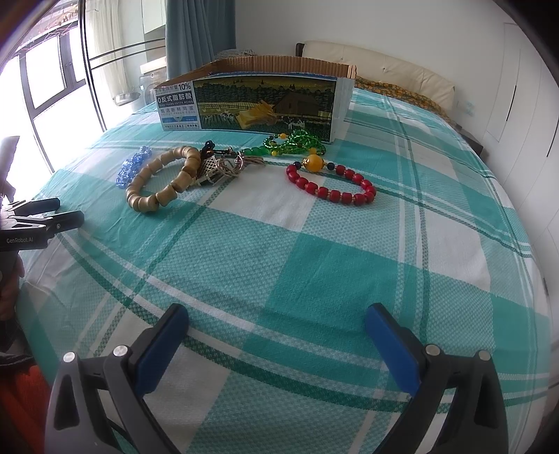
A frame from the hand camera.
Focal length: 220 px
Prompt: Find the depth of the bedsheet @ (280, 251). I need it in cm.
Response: 13.7 centimetres, roughly.

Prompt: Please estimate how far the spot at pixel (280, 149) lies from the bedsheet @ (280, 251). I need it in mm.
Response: About 124 millimetres apart.

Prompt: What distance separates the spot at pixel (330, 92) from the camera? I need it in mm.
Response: 184 millimetres from the camera.

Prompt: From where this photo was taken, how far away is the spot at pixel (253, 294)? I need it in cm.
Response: The camera is 11.8 centimetres from the spot at pixel (253, 294).

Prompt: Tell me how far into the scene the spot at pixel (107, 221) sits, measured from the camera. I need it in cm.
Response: About 15.8 centimetres.

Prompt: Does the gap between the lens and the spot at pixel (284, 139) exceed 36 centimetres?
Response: No

